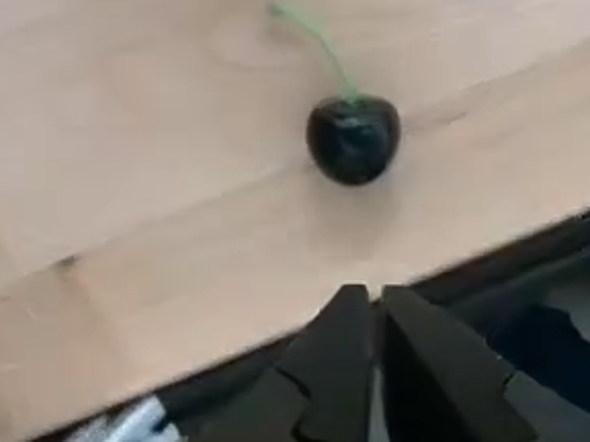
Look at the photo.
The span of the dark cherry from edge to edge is 1.0 inches.
